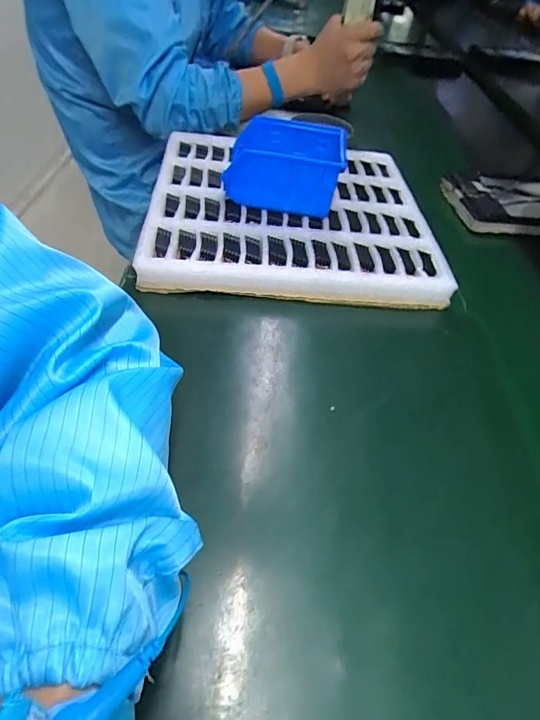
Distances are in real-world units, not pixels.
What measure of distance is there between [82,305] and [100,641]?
142 millimetres

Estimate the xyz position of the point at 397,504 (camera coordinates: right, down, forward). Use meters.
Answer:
(0.095, 0.108, 0.319)

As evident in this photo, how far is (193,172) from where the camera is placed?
584 millimetres

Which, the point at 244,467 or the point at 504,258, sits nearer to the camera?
the point at 244,467

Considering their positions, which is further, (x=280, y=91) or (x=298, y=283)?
(x=280, y=91)

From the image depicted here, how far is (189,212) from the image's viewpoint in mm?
509

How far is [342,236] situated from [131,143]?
0.497 meters

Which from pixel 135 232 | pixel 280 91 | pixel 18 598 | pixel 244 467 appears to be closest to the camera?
pixel 18 598

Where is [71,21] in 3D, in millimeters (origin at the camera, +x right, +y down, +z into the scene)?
(-295, -504, 638)

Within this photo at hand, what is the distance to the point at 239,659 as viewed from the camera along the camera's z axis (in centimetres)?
24.5

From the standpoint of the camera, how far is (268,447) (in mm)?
341

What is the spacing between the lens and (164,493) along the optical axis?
190mm

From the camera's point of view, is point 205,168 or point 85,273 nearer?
point 85,273

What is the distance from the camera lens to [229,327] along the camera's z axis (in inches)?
17.00

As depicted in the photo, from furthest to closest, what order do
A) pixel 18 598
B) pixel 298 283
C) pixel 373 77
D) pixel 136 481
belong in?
1. pixel 373 77
2. pixel 298 283
3. pixel 136 481
4. pixel 18 598

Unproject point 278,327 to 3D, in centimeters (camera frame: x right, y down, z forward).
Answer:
(0.9, -3.3, 43.3)

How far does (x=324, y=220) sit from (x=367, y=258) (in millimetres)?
73

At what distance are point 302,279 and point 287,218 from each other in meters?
0.107

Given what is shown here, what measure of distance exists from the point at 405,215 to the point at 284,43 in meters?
0.515

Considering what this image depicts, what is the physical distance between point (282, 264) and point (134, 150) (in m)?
0.508

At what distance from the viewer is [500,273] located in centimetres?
68.7

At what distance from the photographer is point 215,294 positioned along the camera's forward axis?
45.3 centimetres

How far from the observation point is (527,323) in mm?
756
